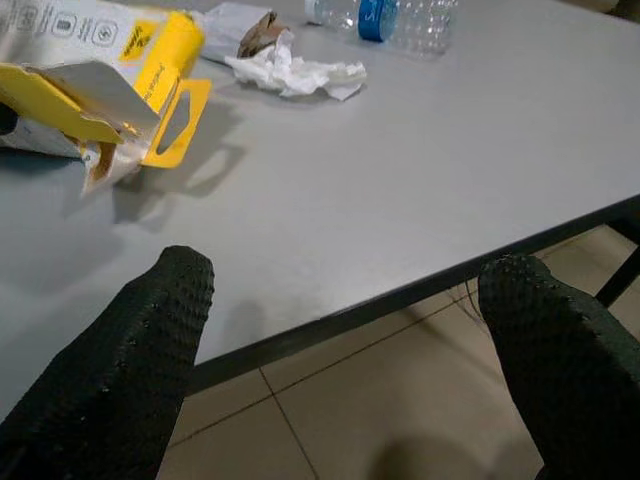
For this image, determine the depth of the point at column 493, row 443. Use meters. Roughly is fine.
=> 0.80 meters
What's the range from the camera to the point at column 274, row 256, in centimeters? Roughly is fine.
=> 17 centimeters
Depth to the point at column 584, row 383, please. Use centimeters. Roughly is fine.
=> 7 centimeters
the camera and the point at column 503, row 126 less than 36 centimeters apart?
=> yes
